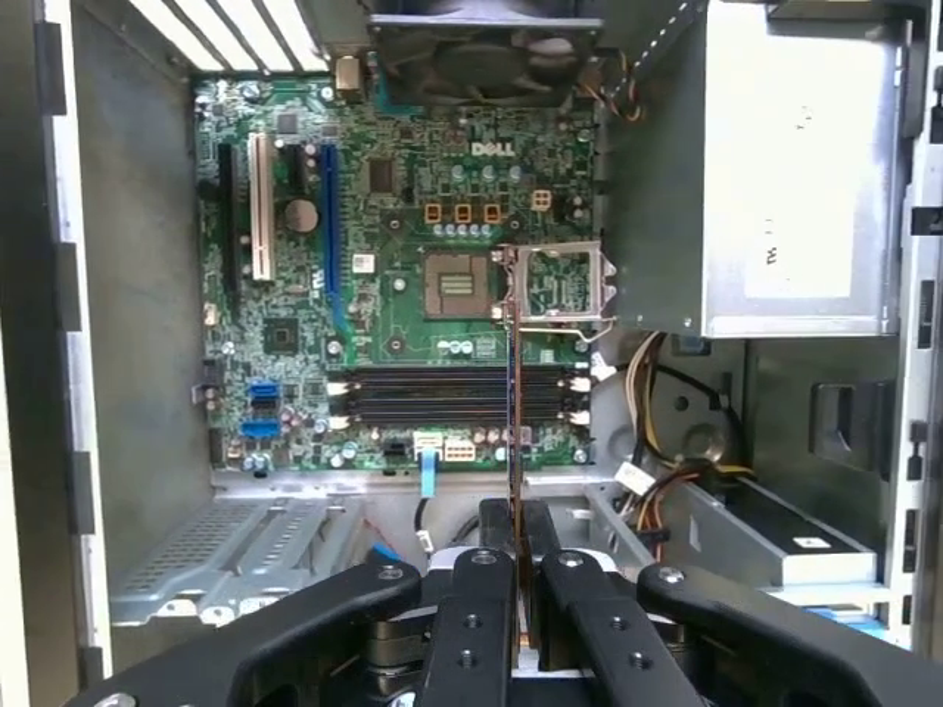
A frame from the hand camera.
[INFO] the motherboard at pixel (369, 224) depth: 36.0 centimetres
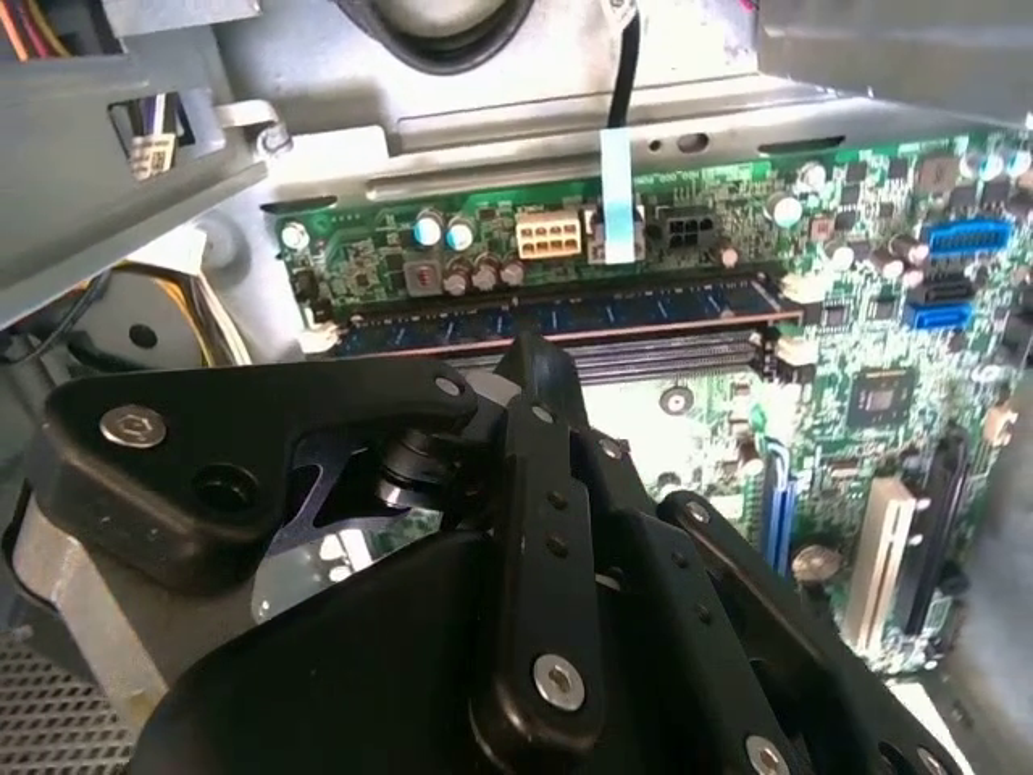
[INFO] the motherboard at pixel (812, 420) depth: 22.9 centimetres
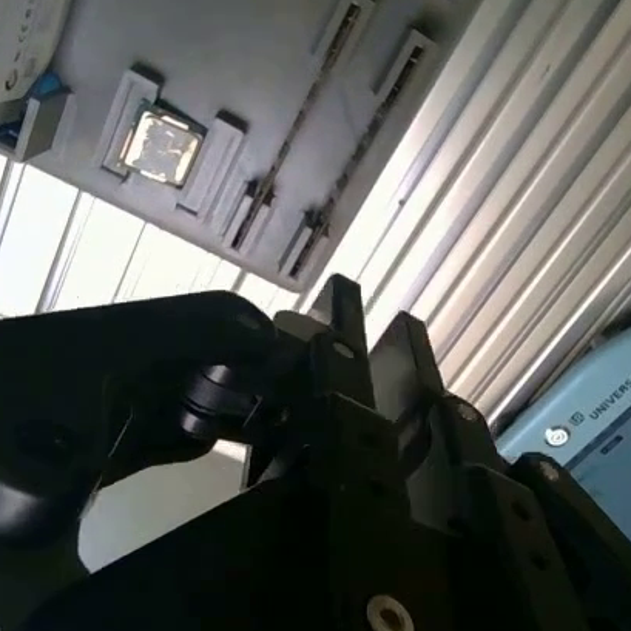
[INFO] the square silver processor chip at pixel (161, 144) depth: 31.8 centimetres
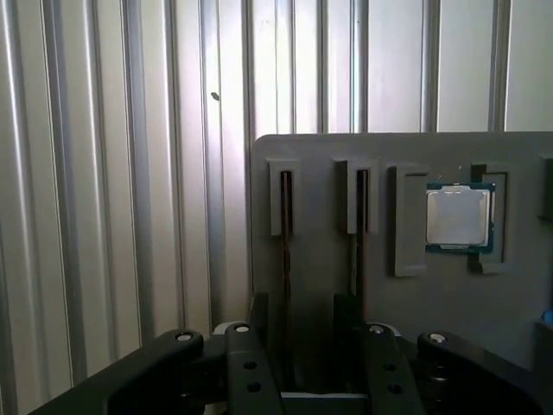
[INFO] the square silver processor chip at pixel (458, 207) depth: 17.6 centimetres
